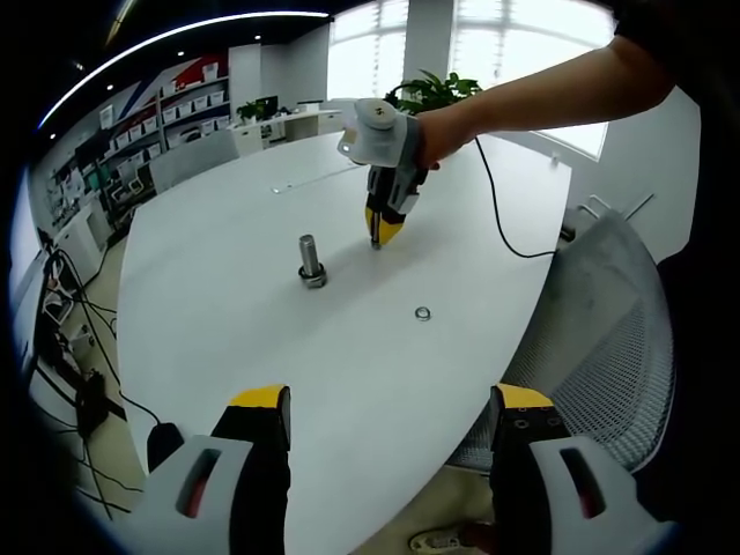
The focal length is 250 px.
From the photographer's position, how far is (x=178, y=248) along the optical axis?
36.4cm

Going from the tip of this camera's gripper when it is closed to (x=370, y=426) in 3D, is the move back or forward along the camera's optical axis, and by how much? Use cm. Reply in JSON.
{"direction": "forward", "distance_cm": 7.3}

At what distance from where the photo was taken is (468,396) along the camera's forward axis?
21.1cm

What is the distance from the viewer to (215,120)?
2748 mm

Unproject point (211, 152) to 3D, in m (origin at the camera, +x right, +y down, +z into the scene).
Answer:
(-0.753, -0.577, 0.763)

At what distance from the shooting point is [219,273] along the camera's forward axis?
31.7cm

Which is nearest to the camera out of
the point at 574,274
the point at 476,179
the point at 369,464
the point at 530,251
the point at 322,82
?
the point at 369,464

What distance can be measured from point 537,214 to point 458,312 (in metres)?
0.448

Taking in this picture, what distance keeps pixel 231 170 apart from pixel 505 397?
989mm

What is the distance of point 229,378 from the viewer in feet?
0.671

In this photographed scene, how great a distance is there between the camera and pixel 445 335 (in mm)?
262

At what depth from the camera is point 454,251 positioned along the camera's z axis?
37.7cm

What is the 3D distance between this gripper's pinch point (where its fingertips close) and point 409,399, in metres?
0.107

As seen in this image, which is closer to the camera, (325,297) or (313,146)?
(325,297)

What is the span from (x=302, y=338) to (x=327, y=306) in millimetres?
51

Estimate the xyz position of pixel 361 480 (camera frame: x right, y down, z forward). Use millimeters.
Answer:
(-17, 160, 152)

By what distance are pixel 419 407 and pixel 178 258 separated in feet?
1.531

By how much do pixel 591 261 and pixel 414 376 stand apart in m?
0.335

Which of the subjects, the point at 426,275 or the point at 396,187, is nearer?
the point at 396,187

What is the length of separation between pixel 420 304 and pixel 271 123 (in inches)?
120.50

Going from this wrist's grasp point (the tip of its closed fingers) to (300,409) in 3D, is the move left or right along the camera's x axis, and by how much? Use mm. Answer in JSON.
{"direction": "left", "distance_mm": 79}

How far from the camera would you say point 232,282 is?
0.997 feet

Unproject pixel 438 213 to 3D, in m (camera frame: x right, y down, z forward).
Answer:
(0.113, -0.141, 0.470)

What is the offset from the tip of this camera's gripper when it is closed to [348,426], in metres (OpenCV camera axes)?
(-0.033, 0.066, 0.072)

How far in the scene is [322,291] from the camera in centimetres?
30.1

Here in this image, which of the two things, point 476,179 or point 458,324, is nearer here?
point 458,324

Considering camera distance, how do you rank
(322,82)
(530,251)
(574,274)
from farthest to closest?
(322,82), (530,251), (574,274)
